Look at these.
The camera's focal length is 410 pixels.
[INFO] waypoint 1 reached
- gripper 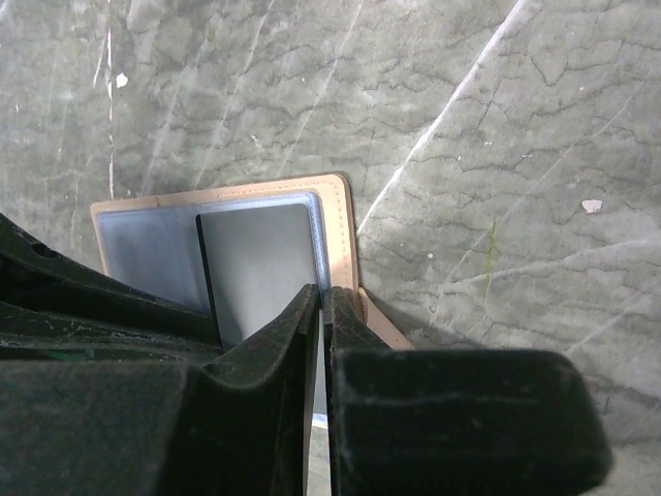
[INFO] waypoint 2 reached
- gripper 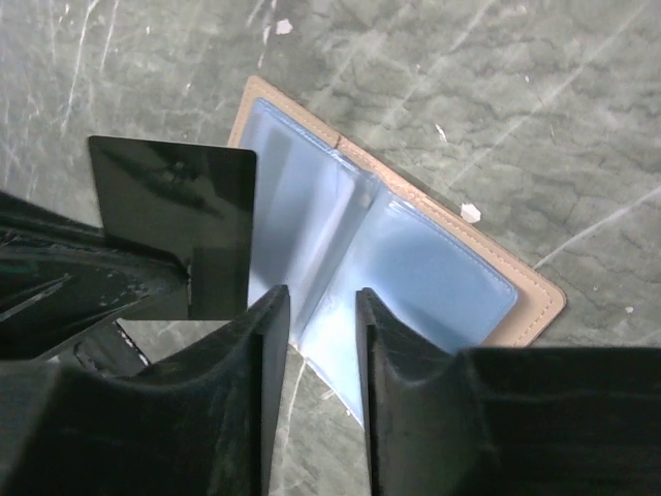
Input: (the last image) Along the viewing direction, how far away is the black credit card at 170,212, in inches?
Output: 5.7 in.
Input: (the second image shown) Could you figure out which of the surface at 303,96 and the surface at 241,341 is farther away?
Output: The surface at 303,96.
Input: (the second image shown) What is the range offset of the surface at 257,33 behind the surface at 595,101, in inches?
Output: 2.7 in.
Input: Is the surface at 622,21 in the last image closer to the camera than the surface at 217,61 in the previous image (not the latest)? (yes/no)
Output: Yes.
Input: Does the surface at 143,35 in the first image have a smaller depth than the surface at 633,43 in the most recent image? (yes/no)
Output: No.
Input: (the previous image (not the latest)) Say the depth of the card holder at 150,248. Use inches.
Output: 7.8 in.
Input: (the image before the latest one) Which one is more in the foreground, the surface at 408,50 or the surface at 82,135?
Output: The surface at 408,50.
